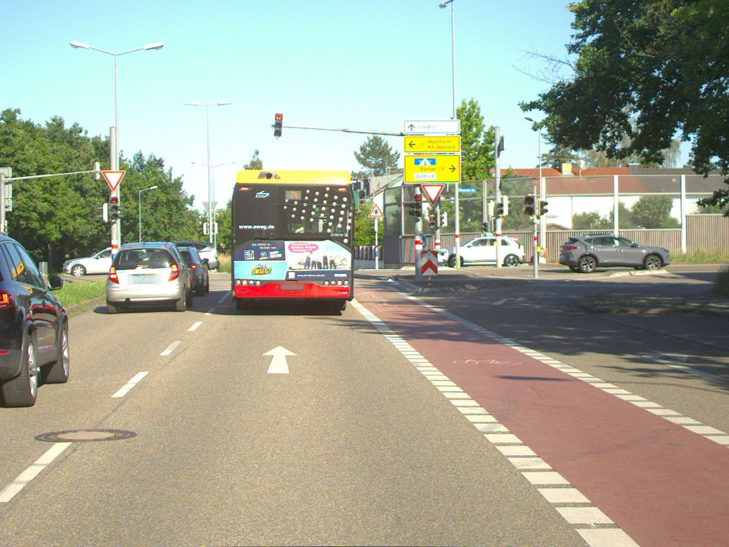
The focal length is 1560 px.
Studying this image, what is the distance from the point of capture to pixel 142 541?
816 centimetres

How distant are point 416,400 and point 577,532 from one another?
703cm

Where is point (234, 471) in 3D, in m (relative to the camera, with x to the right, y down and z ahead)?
(-0.88, 1.33, 10.56)

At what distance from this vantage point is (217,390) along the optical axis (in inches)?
639

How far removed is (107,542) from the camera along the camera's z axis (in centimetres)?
807

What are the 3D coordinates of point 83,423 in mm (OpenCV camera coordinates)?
(-2402, 1274, 13305)

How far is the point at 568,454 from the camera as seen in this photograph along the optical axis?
1152 centimetres

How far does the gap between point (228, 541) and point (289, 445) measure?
3689 millimetres

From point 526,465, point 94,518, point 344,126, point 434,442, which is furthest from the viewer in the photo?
point 344,126

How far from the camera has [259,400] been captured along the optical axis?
49.8ft

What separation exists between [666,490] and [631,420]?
4.20 metres

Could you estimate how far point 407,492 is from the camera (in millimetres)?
9791

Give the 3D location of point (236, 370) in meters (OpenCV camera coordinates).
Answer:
(-1.55, 1.17, 18.83)

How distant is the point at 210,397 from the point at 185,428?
2698 mm

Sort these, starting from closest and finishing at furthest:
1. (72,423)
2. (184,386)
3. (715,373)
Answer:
(72,423) < (184,386) < (715,373)

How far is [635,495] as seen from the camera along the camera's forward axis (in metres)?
9.67

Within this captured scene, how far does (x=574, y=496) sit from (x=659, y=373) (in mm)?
10292

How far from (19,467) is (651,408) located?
6763mm

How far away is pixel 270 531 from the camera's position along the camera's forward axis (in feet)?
27.3

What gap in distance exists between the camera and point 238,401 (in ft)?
49.7

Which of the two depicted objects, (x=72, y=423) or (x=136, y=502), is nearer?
(x=136, y=502)

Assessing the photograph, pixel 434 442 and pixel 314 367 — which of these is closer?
pixel 434 442

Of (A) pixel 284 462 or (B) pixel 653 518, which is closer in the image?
(B) pixel 653 518
